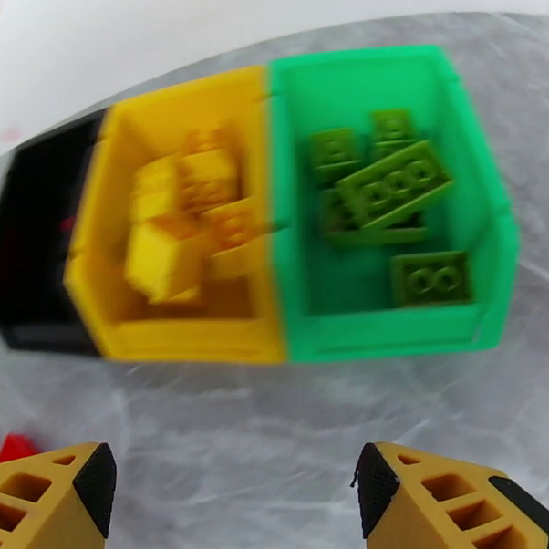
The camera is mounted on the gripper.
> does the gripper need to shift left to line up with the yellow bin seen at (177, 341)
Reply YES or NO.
YES
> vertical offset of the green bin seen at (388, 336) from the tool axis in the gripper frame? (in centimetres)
down 2.7
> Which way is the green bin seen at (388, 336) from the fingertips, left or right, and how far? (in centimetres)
right 7.7
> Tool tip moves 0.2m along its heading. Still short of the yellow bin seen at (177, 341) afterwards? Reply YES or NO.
NO
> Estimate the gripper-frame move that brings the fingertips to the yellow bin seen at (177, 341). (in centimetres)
left 3.4, down 5.0, forward 12.1
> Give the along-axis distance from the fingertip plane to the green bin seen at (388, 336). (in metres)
0.090
